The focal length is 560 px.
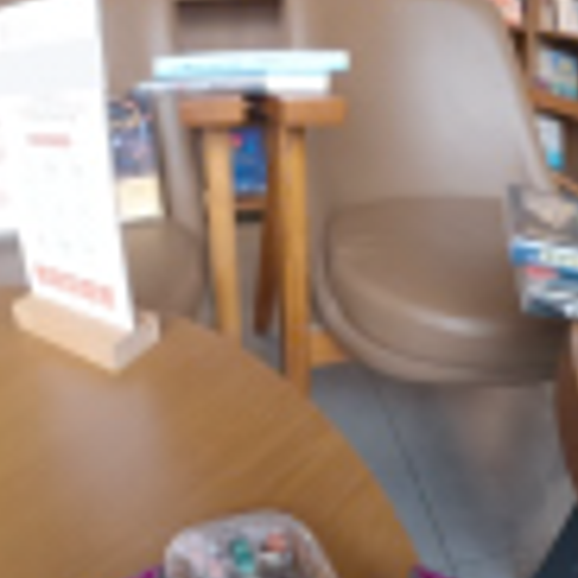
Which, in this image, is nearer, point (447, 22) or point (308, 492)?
point (308, 492)

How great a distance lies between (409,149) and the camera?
0.931 metres

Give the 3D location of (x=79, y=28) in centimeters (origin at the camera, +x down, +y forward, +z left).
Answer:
(-13.6, 24.6, 10.4)

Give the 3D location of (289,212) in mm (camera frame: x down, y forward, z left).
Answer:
(-93, 668, 0)

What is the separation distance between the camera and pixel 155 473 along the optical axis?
0.812ft

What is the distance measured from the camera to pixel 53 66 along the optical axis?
265mm

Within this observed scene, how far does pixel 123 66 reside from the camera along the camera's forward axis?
85.8cm

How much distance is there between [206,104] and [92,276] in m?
0.317

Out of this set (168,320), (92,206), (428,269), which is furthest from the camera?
(428,269)

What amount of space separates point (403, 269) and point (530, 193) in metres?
0.212

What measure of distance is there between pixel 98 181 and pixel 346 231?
0.530 m

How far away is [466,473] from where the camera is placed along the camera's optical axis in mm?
1051

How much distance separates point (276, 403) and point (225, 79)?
43.8 cm

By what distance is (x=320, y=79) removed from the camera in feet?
1.997

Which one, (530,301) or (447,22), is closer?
(530,301)

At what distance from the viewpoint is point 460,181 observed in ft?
3.139

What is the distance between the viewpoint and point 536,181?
38.71 inches

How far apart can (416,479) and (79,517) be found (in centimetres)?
93.0

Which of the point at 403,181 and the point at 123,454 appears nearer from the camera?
the point at 123,454

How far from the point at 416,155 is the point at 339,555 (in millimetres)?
829

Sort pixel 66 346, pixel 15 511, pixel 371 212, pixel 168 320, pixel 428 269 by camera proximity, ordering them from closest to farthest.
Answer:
1. pixel 15 511
2. pixel 66 346
3. pixel 168 320
4. pixel 428 269
5. pixel 371 212

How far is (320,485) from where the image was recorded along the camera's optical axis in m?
0.243

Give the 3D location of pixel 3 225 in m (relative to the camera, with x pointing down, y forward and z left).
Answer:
(-0.111, 0.778, 0.439)
